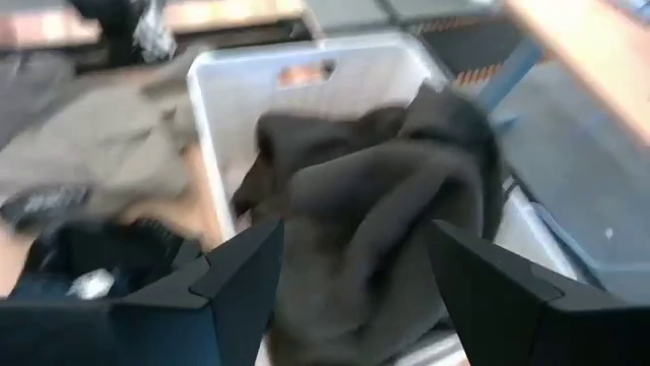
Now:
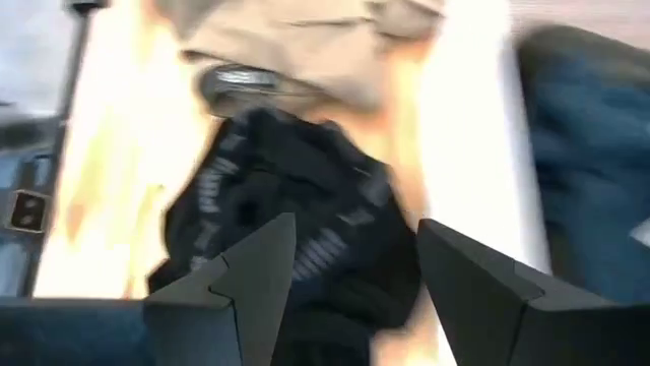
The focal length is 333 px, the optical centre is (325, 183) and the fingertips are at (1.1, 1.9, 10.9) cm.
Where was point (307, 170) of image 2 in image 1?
[123, 263]
